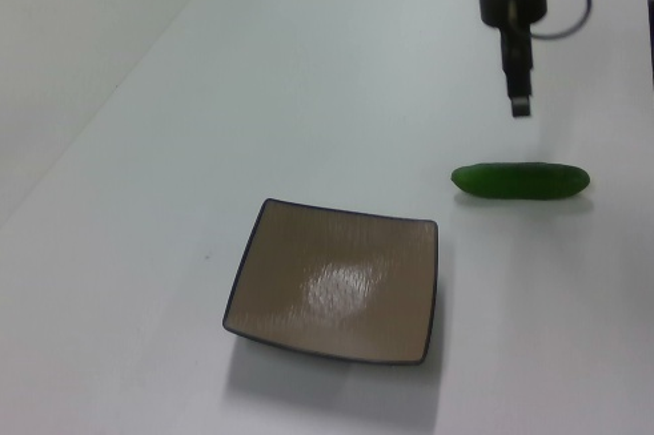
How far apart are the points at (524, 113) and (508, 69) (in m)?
0.077
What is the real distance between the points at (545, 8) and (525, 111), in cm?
12.5
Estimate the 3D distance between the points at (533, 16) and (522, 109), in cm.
11.8
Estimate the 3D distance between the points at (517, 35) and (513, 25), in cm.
1.3
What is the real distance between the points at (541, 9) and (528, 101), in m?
0.114
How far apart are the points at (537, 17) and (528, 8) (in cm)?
2.0
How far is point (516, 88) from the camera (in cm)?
95.3
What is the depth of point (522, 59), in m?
0.929
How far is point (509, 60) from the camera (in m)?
0.934
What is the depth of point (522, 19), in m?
0.935
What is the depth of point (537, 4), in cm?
93.1
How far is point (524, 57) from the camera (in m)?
0.927
